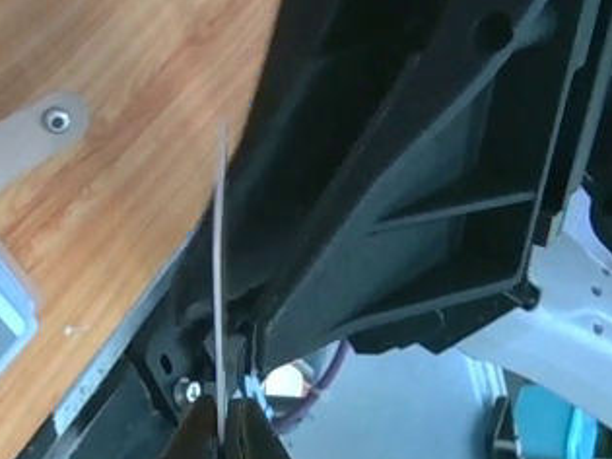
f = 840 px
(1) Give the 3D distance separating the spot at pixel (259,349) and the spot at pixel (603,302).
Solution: roughly 10.4 inches
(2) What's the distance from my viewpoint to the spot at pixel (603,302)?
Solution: roughly 15.2 inches
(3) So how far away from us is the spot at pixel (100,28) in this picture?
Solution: roughly 14.6 inches
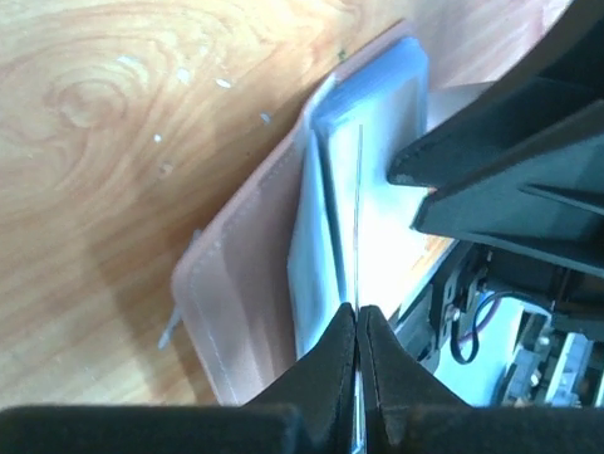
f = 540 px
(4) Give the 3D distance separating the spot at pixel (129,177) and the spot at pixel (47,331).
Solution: roughly 1.5 inches
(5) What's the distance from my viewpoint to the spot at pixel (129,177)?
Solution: roughly 5.1 inches
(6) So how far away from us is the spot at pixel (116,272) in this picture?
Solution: roughly 5.2 inches
